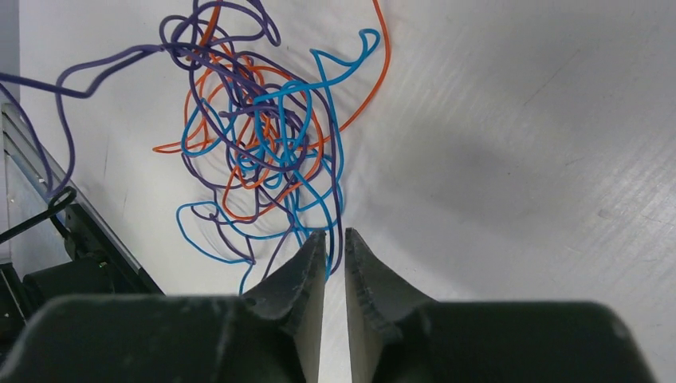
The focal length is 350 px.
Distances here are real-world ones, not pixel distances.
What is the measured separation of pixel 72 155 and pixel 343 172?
331mm

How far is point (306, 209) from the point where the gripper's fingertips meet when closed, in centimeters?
5.2

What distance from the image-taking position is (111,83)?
29.4cm

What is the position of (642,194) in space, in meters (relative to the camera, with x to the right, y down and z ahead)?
(0.103, 0.000, 0.115)

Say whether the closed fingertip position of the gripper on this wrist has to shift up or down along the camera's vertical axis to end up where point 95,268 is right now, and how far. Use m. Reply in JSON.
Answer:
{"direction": "down", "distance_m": 0.055}

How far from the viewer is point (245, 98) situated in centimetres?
19.3

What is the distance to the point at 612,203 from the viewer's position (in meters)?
0.120

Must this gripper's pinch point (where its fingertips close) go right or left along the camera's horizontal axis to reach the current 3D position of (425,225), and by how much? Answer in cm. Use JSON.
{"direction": "right", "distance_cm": 4.1}

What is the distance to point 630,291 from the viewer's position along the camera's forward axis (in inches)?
4.80

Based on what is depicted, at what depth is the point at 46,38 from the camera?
351 millimetres

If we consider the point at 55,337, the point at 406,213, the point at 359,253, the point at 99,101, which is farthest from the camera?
the point at 99,101

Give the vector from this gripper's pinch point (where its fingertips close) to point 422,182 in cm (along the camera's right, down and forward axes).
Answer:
(3.9, -2.3, 0.8)

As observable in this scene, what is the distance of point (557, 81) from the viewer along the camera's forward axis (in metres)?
0.123

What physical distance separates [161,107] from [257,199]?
116 millimetres

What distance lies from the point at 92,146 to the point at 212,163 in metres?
0.187

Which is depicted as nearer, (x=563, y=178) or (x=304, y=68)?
(x=563, y=178)

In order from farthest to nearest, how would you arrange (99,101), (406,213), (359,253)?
(99,101), (406,213), (359,253)

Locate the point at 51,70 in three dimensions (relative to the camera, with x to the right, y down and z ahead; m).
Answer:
(-0.302, -0.130, 0.358)

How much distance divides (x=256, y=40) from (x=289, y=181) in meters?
0.084

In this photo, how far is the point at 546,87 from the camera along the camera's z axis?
12.5 cm

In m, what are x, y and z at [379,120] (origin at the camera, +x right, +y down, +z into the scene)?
(0.020, -0.035, 0.163)

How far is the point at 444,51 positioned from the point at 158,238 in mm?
270

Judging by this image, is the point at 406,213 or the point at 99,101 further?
the point at 99,101

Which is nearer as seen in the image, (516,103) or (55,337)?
(55,337)

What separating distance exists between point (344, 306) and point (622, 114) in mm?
152

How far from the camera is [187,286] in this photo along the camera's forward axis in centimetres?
28.2

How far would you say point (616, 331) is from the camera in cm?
3.1
